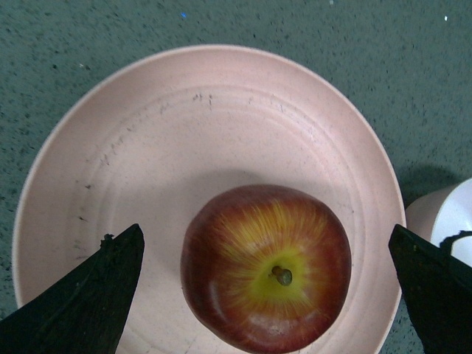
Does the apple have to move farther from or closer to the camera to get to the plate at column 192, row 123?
farther
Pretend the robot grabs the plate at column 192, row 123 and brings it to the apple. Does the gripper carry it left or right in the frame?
right
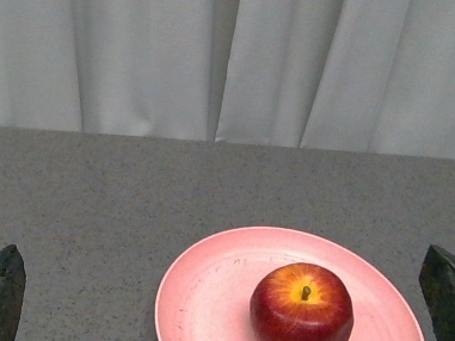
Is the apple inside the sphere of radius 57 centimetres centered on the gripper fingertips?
yes
